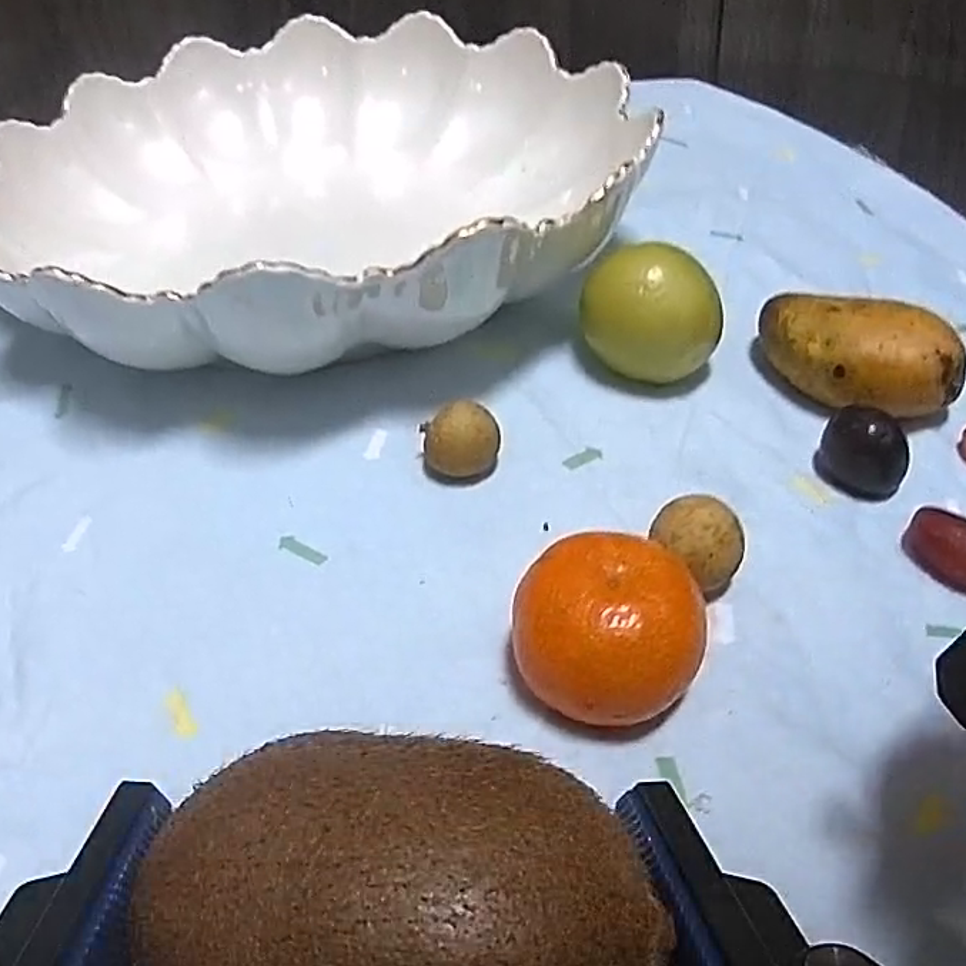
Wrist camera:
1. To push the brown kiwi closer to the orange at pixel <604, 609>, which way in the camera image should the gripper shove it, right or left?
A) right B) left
A)
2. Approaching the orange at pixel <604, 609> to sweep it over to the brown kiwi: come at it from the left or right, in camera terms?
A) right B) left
A)
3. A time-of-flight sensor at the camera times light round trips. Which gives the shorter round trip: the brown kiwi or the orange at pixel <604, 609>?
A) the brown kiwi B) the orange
A)
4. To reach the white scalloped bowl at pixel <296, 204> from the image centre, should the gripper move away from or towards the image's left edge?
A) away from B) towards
B)
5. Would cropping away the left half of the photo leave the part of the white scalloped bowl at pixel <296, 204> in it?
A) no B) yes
A)
